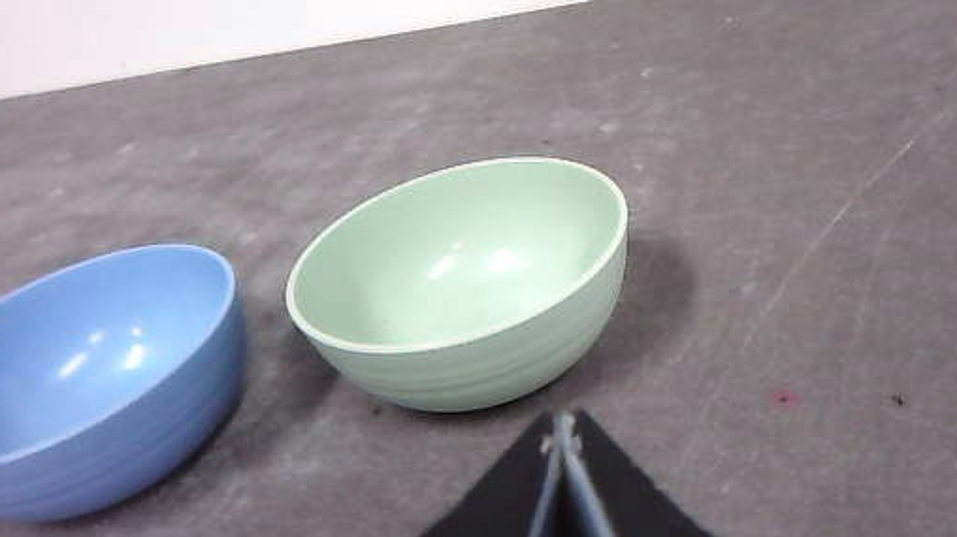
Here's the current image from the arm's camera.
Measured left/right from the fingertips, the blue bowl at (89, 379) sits 213 mm to the left.
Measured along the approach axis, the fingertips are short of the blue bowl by 235 mm.
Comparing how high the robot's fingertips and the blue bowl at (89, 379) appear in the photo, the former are lower.
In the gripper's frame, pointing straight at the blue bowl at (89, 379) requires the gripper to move down.
